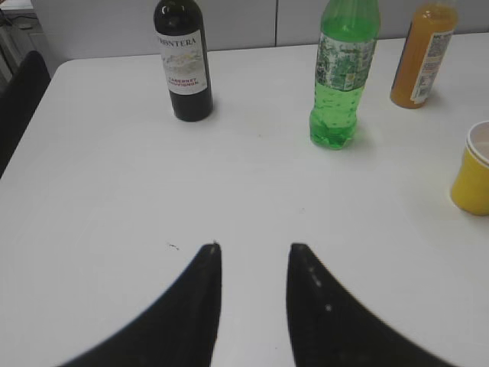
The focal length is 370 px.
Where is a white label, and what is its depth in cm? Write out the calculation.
Location: (182, 53)
Edges: (179, 36), (187, 94)
Apparent size = √((187 − 179)² + (94 − 36)²) = 59 px
Actual size ≈ 8.0 cm
Depth = focal length × actual size ÷ apparent size = 370 × 8.0 ÷ 59 = 50.2 cm
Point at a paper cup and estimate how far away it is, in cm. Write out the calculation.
Location: (471, 186)
Edges: (470, 130), (470, 212)
Apparent size = 212 − 130 = 82 px
Actual size ≈ 9.3 cm
Depth = focal length × actual size ÷ apparent size = 370 × 9.3 ÷ 82 = 42.0 cm
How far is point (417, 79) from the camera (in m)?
0.532
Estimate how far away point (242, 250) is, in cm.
40.3
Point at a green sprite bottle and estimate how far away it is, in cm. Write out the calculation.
Location: (350, 22)
Edges: (315, 69), (367, 75)
Apparent size = √((367 − 315)² + (75 − 69)²) = 52 px
Actual size ≈ 5.8 cm
Depth = focal length × actual size ÷ apparent size = 370 × 5.8 ÷ 52 = 41.3 cm
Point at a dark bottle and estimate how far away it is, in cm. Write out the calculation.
Location: (179, 22)
Edges: (163, 62), (206, 57)
Apparent size = √((206 − 163)² + (62 − 57)²) = 43 px
Actual size ≈ 5.7 cm
Depth = focal length × actual size ÷ apparent size = 370 × 5.7 ÷ 43 = 49.0 cm
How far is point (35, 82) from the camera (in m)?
0.686
